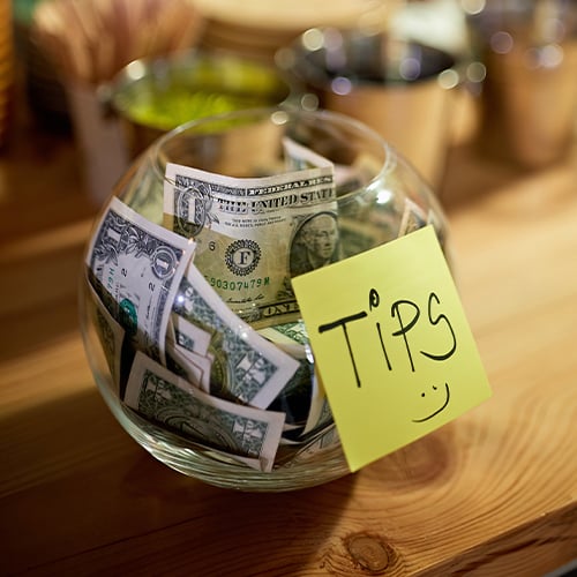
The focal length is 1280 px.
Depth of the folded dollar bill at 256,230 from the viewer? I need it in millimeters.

509 millimeters, roughly.

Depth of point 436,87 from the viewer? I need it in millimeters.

733 millimeters, roughly.

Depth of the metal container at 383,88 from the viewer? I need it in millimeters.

728 millimeters, roughly.

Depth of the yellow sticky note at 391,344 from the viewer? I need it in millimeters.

492 millimeters, roughly.

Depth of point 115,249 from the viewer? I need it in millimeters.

518 millimeters, roughly.

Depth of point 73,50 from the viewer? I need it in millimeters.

737 millimeters, roughly.

